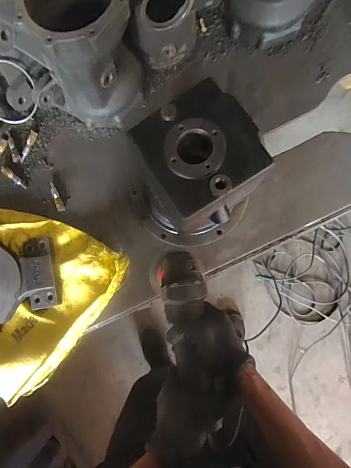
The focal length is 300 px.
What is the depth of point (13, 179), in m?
0.651
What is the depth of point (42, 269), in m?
0.592
